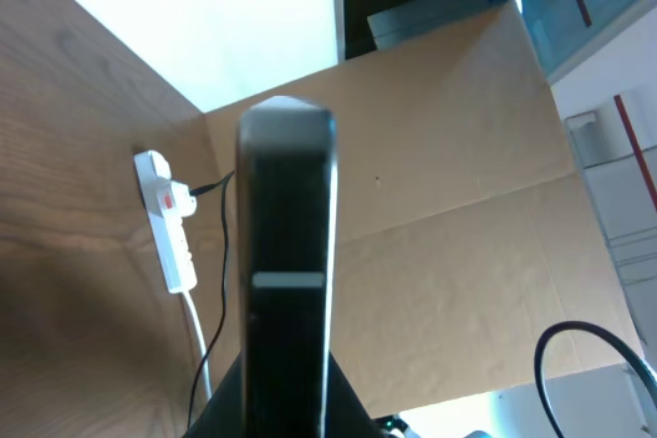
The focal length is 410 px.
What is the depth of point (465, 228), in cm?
91.8
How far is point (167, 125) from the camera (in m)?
0.752
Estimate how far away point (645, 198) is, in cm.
313.1
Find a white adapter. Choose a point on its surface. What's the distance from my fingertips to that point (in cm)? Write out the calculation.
Where the fingertips would meet: pixel (280, 368), depth ≈ 9.5 cm
White adapter: pixel (169, 200), depth ≈ 55.2 cm
Forward = object depth − fingertip depth = 55.2 − 9.5 = 45.7 cm
Right of the fingertips ≈ -15.6 cm
Down from the fingertips ≈ -6.7 cm
Total distance = √(forward² + right² + down²) = √(45.7² + (-15.6)² + (-6.7)²) = 48.8 cm
